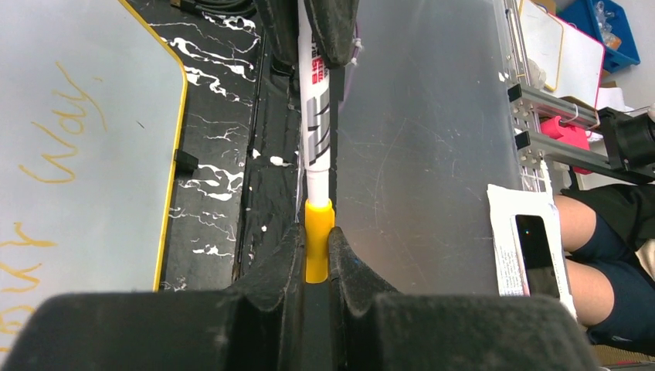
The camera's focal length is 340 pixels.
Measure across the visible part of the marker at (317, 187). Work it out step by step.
True size ≈ 9.4 cm
Edge pixels: (313, 40), (321, 281)
Size in the image = √((321 - 313)² + (281 - 40)²) = 241 px
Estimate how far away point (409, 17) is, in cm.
62.5
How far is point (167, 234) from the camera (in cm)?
35.9
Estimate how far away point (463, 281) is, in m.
0.505
